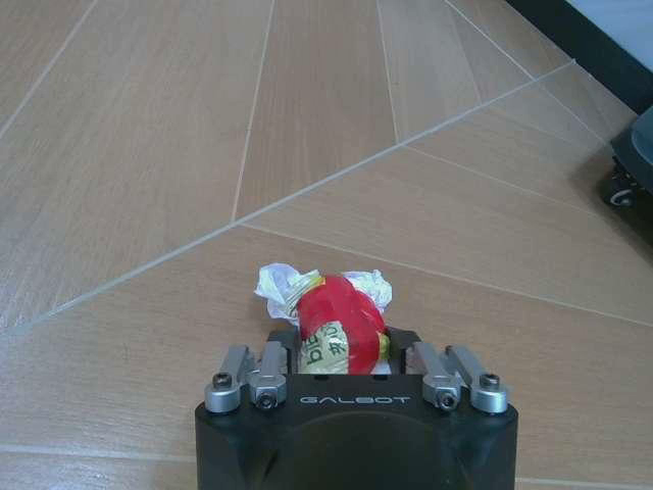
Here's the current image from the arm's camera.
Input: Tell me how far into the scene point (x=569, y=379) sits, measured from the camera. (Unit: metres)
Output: 0.308 metres.
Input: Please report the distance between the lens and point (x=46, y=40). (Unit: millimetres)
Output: 283 millimetres.
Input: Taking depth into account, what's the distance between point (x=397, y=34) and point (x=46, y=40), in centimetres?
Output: 40.6 centimetres.
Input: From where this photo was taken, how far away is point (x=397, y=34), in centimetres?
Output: 52.4 centimetres.
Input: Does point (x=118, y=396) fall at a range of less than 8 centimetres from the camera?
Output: No.
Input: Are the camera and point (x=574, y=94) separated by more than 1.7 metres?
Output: No.
